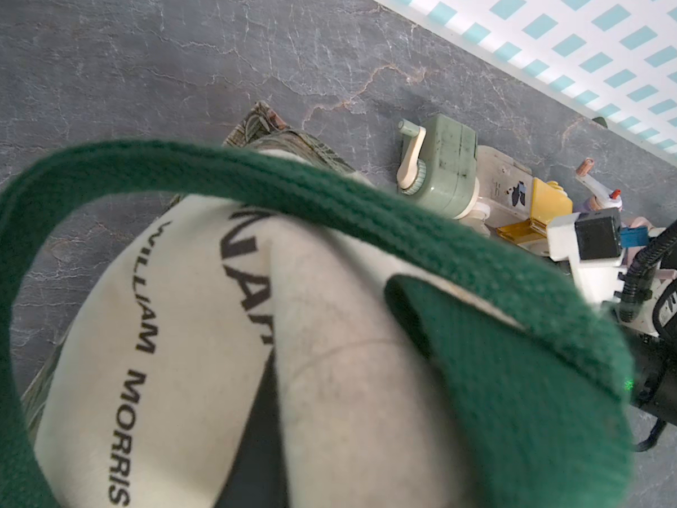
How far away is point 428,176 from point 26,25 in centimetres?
34.8

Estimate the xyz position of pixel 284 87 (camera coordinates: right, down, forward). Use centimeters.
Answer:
(-5.2, -14.6, 35.9)

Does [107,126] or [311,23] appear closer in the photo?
[107,126]

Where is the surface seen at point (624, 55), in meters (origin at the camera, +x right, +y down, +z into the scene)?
(0.382, -0.250, 0.561)

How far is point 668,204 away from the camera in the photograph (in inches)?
29.68

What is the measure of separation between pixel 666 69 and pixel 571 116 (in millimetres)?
117

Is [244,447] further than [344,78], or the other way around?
[344,78]

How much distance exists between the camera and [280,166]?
8.6 cm

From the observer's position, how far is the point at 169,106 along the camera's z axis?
300 millimetres

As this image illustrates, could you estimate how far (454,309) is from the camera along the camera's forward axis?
74 mm

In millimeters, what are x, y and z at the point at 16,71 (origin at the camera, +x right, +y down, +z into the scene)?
(-231, -122, 253)

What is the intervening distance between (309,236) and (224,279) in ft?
0.090

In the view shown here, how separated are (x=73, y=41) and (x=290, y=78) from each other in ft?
0.585

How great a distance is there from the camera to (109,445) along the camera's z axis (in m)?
0.103

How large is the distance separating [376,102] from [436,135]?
7.1 cm

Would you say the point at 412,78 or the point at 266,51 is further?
the point at 412,78

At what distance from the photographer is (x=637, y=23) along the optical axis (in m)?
0.516

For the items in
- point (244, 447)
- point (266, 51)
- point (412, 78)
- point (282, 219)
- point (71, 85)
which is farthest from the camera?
point (412, 78)

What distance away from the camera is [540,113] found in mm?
597

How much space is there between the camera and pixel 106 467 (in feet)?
0.336

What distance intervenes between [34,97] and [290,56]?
0.711 ft

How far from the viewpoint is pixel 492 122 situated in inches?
20.38

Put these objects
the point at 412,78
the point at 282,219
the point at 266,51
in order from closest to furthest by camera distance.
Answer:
the point at 282,219, the point at 266,51, the point at 412,78
